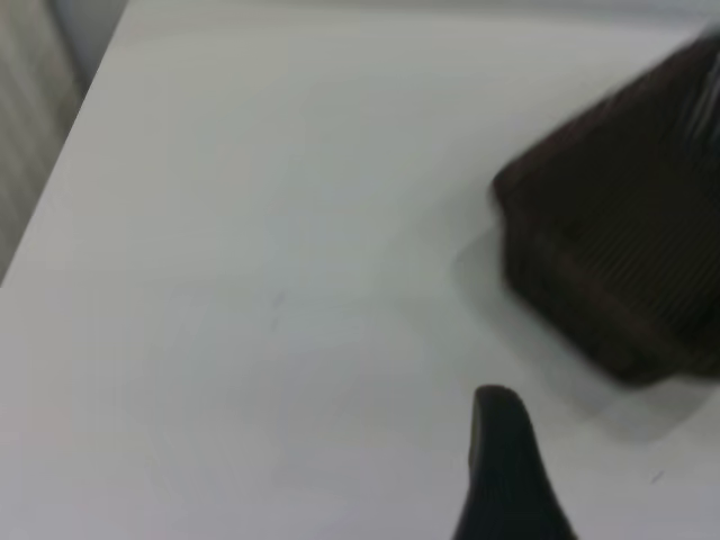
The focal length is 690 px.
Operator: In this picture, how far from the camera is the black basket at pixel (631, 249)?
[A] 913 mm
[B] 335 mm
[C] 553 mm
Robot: [C] 553 mm
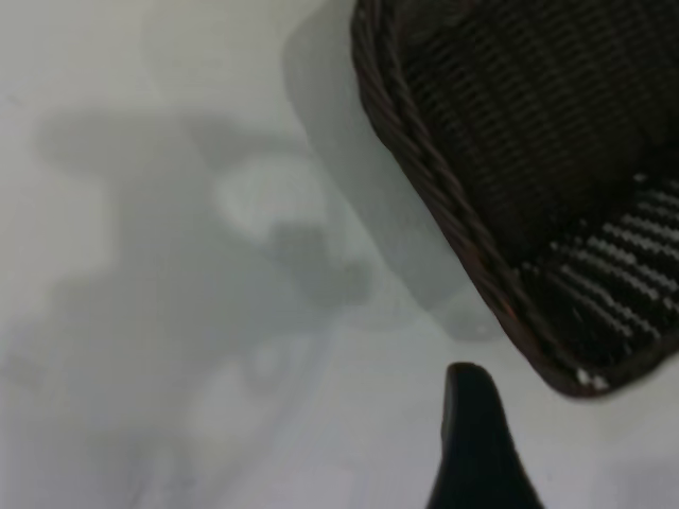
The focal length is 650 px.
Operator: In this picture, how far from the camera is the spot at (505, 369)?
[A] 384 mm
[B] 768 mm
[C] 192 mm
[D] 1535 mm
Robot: [A] 384 mm
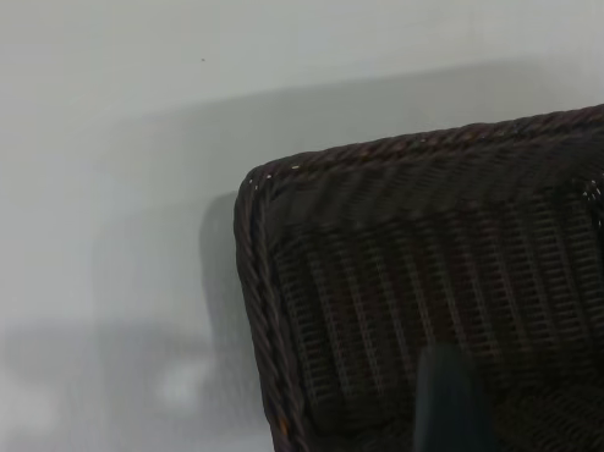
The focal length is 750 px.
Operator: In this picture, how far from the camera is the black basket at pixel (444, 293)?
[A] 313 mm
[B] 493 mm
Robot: [B] 493 mm
